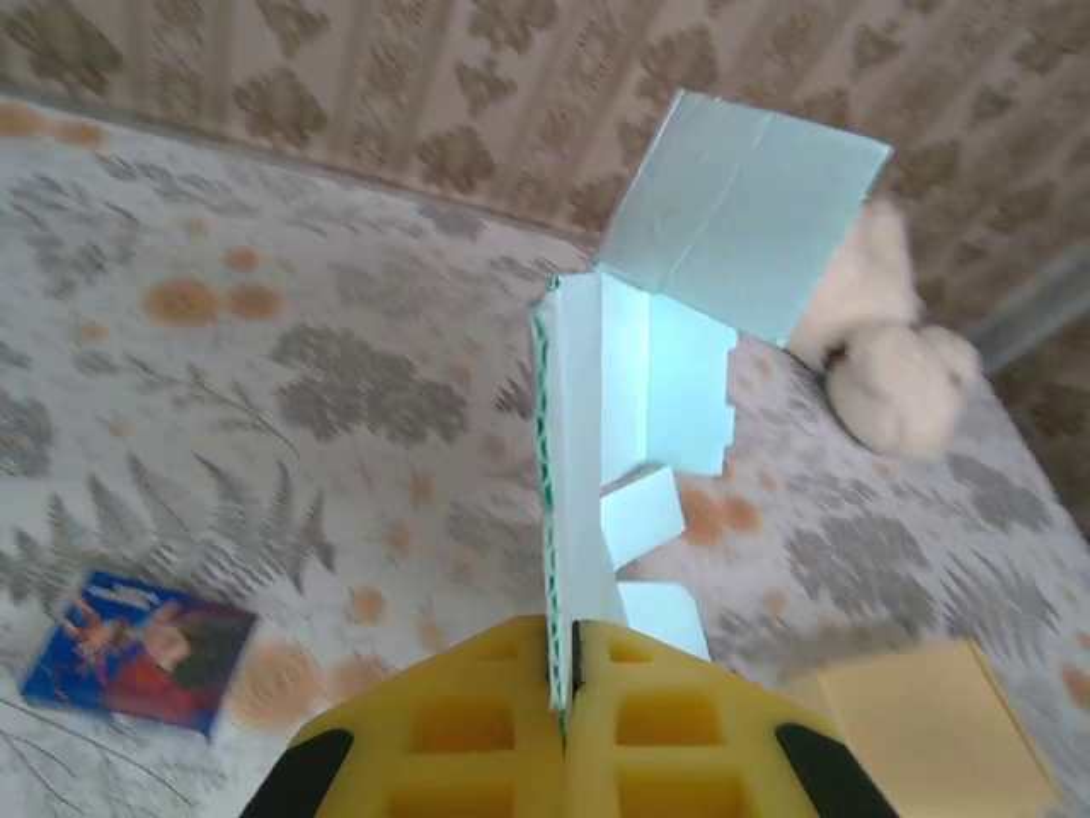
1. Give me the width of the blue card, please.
7.1 cm
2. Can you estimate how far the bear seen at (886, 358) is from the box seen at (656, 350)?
34.1 cm
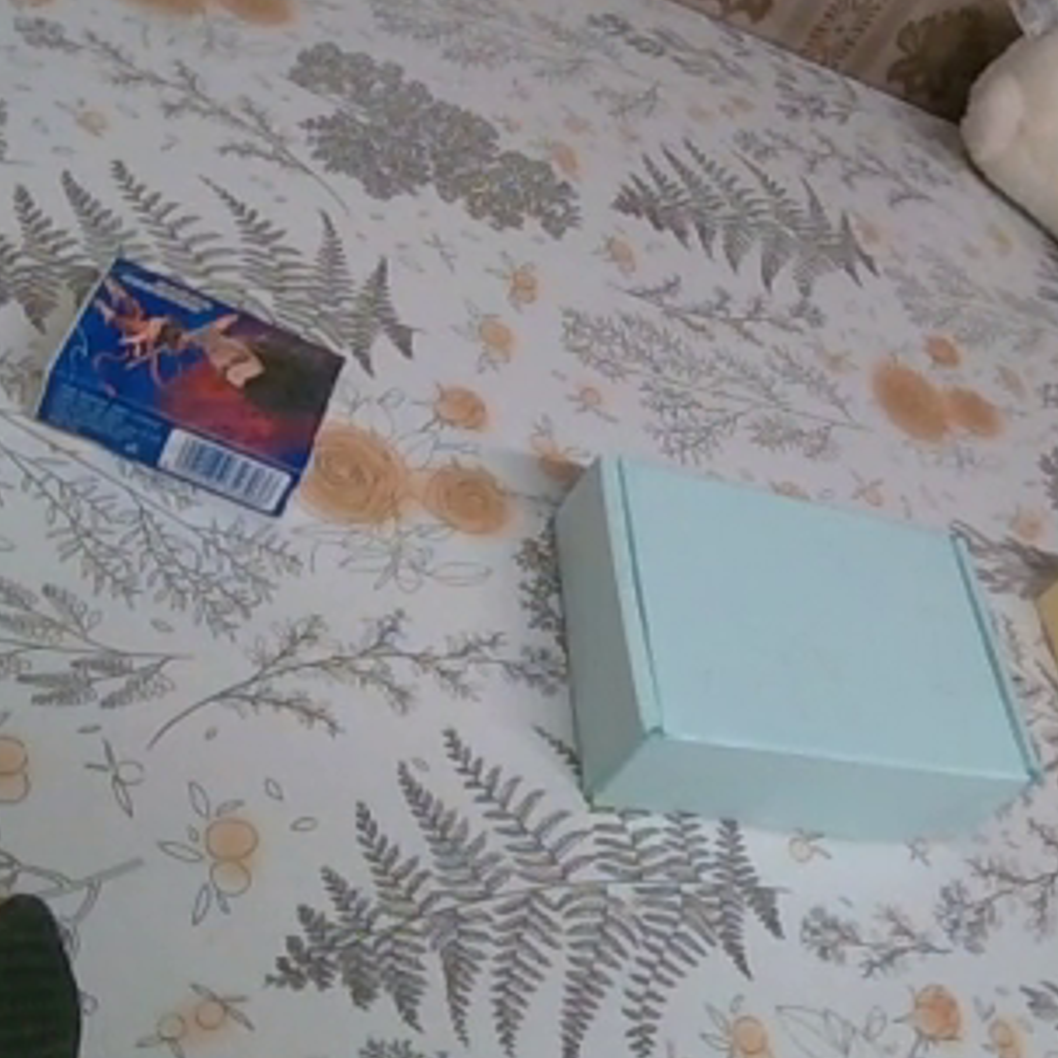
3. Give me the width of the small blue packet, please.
7.2 cm
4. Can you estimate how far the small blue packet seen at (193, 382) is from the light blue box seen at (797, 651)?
19.9 cm
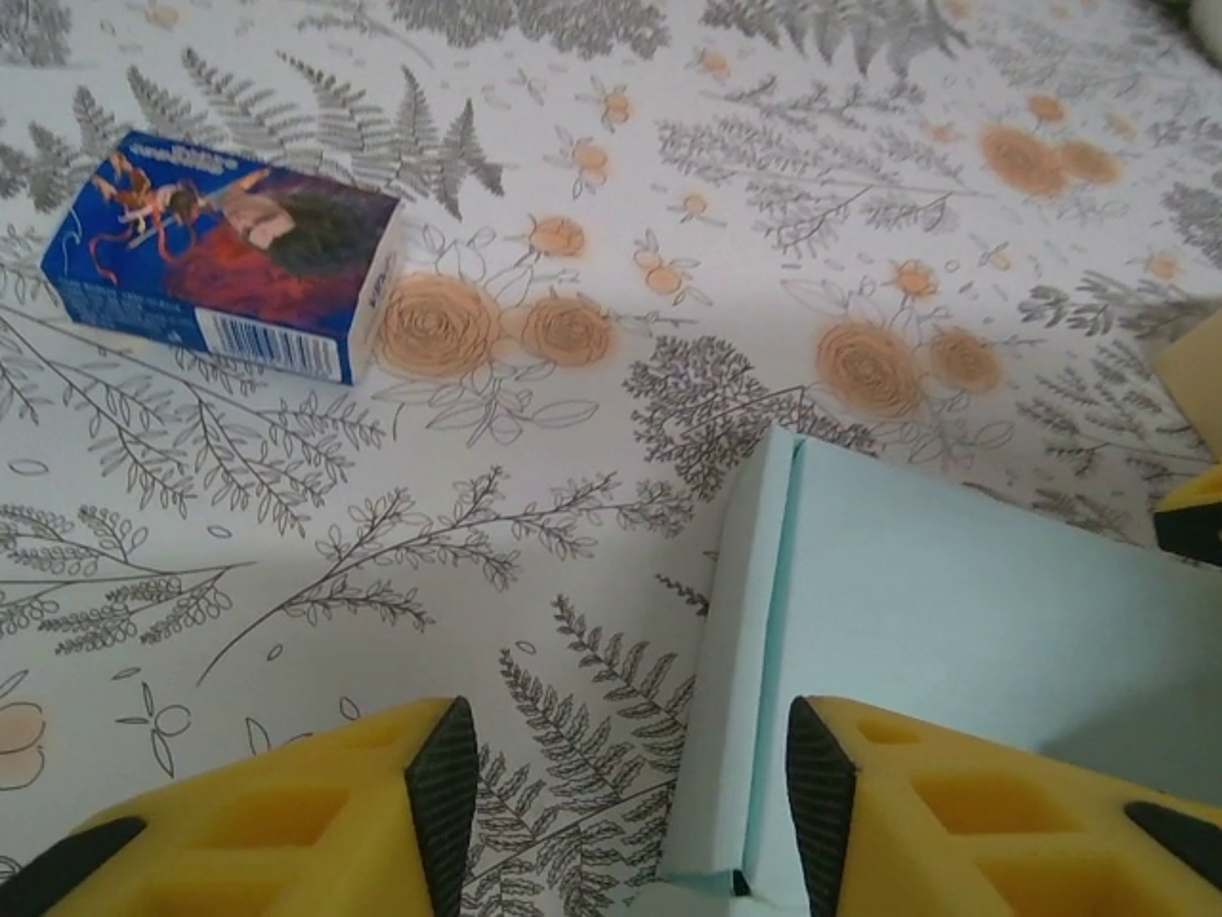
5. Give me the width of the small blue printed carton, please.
7.3 cm
